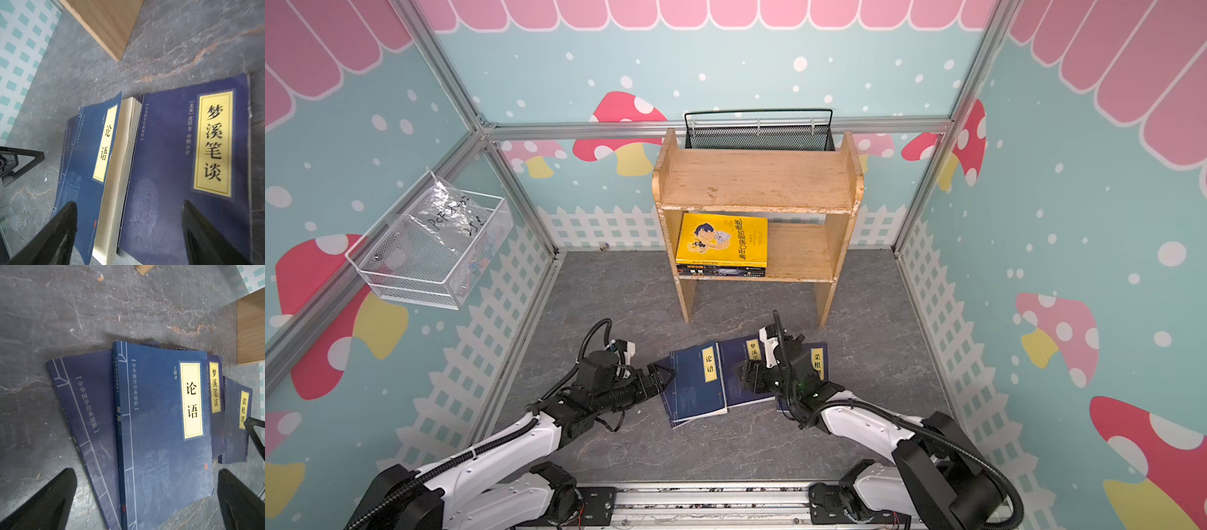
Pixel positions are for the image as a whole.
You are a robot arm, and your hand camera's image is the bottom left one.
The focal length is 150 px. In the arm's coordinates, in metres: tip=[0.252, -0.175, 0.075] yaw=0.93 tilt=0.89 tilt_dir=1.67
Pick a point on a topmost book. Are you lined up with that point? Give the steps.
Topmost book: pixel (159, 425)
Going straight down, the gripper lands at: (103, 458)
Gap right in the picture ≈ 0.063 m
Gap up in the picture ≈ 0.023 m
Picture right, in the arm's axes = (cos(yaw), sin(yaw)) = (cos(0.93), sin(0.93)) = (0.598, 0.802)
Picture up, in the arm's axes = (-sin(yaw), cos(yaw)) = (-0.802, 0.598)
Move = gap right · picture right + gap up · picture up = 0.063 · (0.598, 0.802) + 0.023 · (-0.802, 0.598) = (0.019, 0.064) m
Goal = tip + move = (0.252, -0.175) + (0.019, 0.064) = (0.271, -0.111) m
Length of the move = √(0.019² + 0.064²) = 0.067 m
Lined up (within 0.02 m)? 0.067 ≥ 0.02, so no
